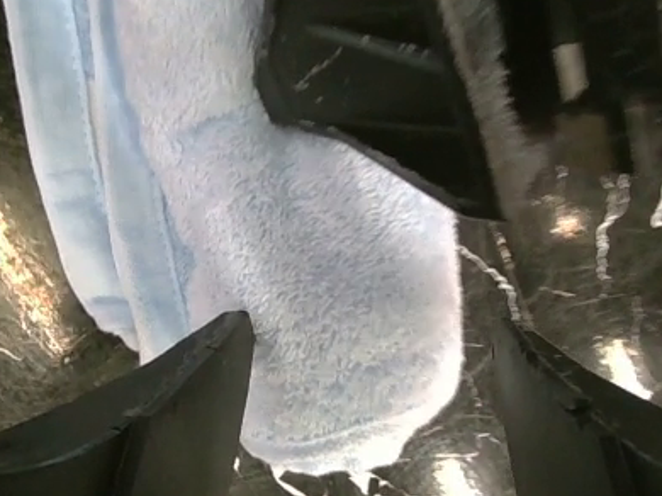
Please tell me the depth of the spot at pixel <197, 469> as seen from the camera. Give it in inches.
Roughly 4.3 inches.
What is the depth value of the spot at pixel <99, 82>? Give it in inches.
The depth is 6.7 inches.
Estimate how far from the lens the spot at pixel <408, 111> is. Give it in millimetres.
That's 115 millimetres.
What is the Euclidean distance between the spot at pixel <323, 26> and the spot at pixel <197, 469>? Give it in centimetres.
Estimated: 7.9 centimetres.
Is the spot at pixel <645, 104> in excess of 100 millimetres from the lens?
no
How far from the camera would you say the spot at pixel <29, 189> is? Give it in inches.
Roughly 7.4 inches.
